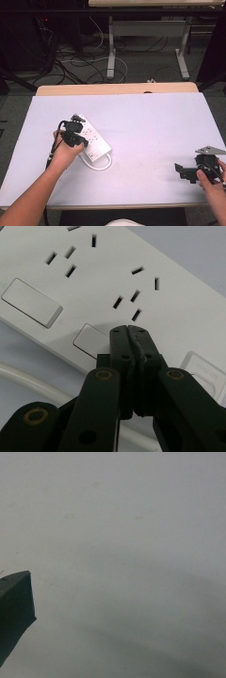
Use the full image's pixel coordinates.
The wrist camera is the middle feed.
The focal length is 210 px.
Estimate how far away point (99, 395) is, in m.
0.06
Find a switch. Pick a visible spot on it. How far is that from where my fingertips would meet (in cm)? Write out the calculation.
Where the fingertips would meet: at (131, 345), depth ≈ 11.2 cm
Switch: at (89, 340), depth ≈ 11.3 cm
Forward = object depth − fingertip depth = 11.3 − 11.2 = 0.1 cm
Right of the fingertips ≈ -2.2 cm
Down from the fingertips ≈ -0.2 cm
Total distance = √(forward² + right² + down²) = √(0.1² + (-2.2)² + (-0.2)²) = 2.2 cm
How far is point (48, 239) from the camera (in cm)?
11.7
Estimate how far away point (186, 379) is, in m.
0.07
